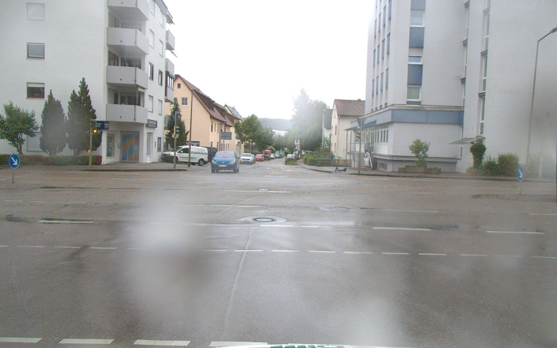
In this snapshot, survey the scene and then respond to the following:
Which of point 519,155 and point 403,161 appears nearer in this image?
point 519,155

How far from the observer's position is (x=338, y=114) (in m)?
73.7

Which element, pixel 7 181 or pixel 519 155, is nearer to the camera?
pixel 7 181

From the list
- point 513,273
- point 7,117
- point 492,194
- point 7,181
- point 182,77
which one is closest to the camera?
point 513,273

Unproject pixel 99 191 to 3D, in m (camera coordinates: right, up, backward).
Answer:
(-7.59, -0.80, -19.35)

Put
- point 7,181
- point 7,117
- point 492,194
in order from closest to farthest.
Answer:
point 492,194
point 7,181
point 7,117

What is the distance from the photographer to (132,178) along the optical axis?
24.8 metres

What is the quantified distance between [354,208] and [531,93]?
2257 centimetres

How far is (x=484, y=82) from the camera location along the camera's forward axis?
109ft

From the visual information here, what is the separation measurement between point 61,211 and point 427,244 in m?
10.6

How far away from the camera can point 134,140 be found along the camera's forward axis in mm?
39564

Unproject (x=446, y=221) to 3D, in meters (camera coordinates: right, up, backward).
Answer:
(4.74, -1.38, -13.59)

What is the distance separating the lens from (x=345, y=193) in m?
19.9

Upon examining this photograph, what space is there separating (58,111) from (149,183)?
1286 centimetres

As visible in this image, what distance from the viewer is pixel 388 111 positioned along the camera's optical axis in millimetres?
38320

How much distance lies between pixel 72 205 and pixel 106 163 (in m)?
21.9

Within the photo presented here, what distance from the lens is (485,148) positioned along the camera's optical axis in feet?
102

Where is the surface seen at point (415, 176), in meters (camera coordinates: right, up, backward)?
(8.74, -0.34, -30.87)

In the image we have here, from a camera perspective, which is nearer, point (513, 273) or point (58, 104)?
point (513, 273)

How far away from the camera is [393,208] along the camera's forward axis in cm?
1570

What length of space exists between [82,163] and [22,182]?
12.5 m

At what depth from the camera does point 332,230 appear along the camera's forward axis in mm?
11497

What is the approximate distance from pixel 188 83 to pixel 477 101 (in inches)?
1806
